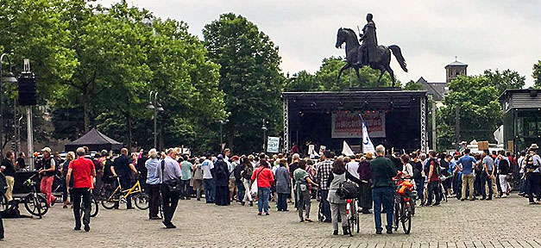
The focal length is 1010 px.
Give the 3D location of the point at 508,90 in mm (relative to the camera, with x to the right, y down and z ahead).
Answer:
(9124, -1273, 38719)

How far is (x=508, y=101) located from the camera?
3953 centimetres

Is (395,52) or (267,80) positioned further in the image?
(267,80)

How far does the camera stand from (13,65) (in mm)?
41438

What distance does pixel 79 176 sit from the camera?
2039 centimetres

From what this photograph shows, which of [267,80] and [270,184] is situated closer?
[270,184]

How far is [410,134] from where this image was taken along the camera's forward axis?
149 ft

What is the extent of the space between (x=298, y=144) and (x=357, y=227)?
26182 millimetres

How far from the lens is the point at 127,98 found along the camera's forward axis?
55094 mm

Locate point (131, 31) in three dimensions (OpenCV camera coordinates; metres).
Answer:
(-7.76, -5.18, 56.44)

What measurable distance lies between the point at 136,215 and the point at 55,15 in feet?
71.3

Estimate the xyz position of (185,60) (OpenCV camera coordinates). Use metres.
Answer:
(-5.63, -4.22, 67.25)

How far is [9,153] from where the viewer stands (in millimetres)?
24141

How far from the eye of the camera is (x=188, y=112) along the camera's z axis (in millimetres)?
66938

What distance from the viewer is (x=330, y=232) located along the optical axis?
20.0m

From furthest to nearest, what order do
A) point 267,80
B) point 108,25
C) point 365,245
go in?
point 267,80 → point 108,25 → point 365,245

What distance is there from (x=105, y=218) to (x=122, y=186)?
4.27 metres

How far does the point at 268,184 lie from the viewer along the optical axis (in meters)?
26.0

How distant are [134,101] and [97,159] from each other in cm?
2502

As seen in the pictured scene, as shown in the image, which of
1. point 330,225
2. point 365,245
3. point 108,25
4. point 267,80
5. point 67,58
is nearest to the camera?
point 365,245

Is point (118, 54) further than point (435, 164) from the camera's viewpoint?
Yes

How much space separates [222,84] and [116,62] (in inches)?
1005

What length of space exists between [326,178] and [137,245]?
6.31 metres
